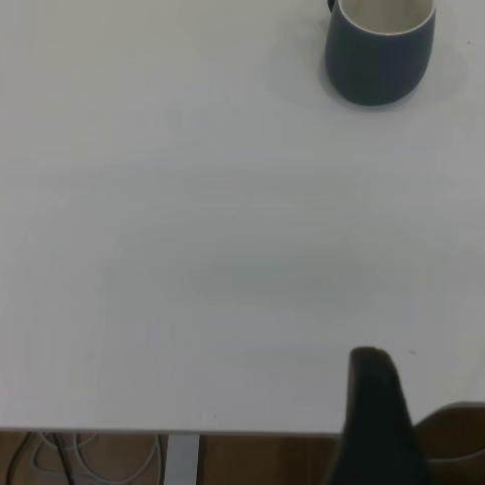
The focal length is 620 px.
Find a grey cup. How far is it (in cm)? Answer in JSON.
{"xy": [380, 50], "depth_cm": 48.5}
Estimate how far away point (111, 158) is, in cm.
52.5
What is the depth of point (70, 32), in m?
0.585
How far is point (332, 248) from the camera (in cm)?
48.2
